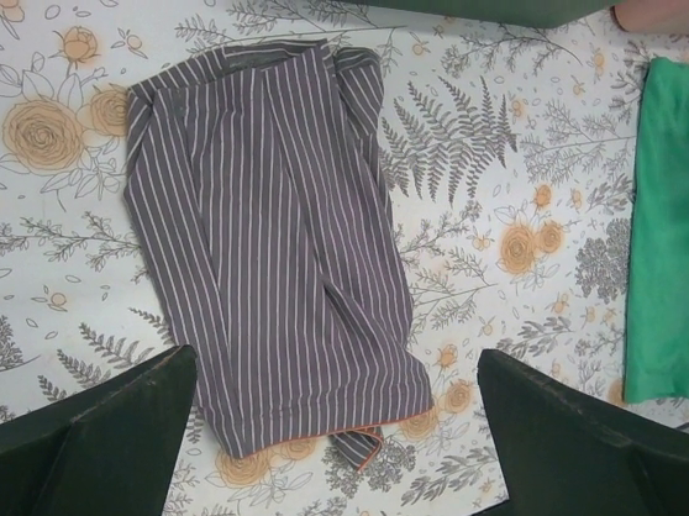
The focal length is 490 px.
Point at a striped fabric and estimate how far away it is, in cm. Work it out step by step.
Position in the image: (258, 200)
Opposite edges: (238, 47), (300, 437)
Size in the image = √((300 − 238)² + (437 − 47)²) = 395 px
True size ≈ 25.7 cm
Depth = focal length × true size / size in the image = 490 × 25.7 / 395 = 31.9 cm
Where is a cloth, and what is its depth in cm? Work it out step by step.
Position in the image: (687, 289)
Opposite edges: (685, 395), (688, 65)
Size in the image = √((688 − 685)² + (395 − 65)²) = 330 px
True size ≈ 34.3 cm
Depth = focal length × true size / size in the image = 490 × 34.3 / 330 = 50.9 cm
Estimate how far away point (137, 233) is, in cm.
29.4
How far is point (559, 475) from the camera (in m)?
0.10
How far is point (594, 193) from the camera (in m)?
0.47
